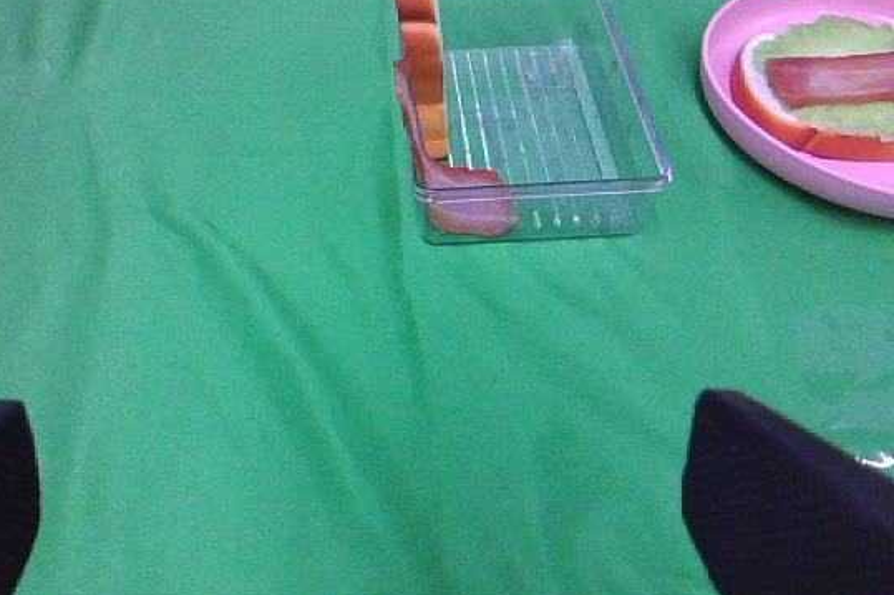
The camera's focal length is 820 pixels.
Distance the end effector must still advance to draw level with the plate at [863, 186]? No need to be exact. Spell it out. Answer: three hundred nine millimetres
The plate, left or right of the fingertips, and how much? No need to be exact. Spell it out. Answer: right two hundred sixty-eight millimetres
